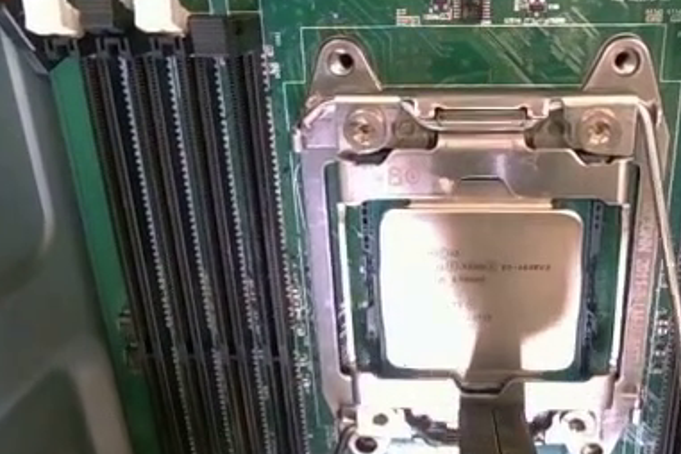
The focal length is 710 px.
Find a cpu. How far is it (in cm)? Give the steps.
Position in the image: (478, 288)
Endpoints: (379, 291), (581, 291)
Apparent size = 581 - 379 = 202 px
True size ≈ 4.4 cm
Depth = focal length × true size / apparent size = 710 × 4.4 / 202 = 15.5 cm
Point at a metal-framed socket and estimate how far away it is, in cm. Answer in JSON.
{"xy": [329, 277], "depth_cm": 16.0}
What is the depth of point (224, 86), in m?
0.145
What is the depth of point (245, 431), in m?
0.179
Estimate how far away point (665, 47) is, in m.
0.137
